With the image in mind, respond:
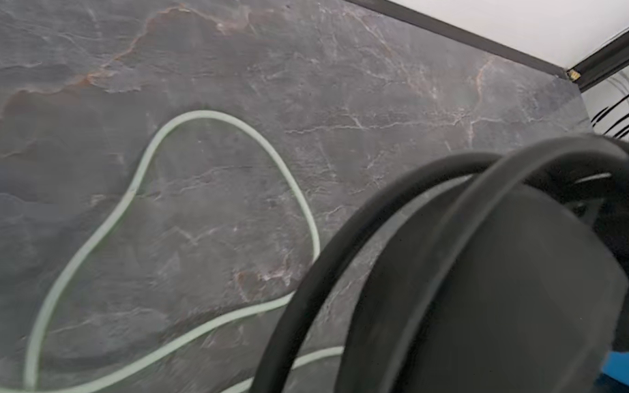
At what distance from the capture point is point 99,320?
0.706 ft

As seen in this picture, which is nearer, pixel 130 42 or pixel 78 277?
pixel 78 277

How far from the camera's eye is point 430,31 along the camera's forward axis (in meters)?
0.45

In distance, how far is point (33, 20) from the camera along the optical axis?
0.25 meters

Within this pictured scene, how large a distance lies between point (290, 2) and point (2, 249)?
0.832ft

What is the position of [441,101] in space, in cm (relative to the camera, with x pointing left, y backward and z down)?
(-11.9, -42.3, -8.2)

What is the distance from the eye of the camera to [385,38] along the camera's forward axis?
1.349ft

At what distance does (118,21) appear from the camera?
10.95 inches

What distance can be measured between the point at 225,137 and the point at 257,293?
0.09 m

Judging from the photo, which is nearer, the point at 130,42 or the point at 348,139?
the point at 130,42

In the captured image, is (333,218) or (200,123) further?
(333,218)

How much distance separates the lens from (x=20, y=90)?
235 mm

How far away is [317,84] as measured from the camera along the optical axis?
34.6 centimetres

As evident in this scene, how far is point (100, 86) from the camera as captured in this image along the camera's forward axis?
0.845 feet

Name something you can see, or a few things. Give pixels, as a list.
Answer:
- white cable [84,254]
- black headset [466,367]

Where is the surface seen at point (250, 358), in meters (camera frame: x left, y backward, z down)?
(0.034, -0.245, 0.082)

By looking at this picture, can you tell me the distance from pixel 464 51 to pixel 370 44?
13.6cm
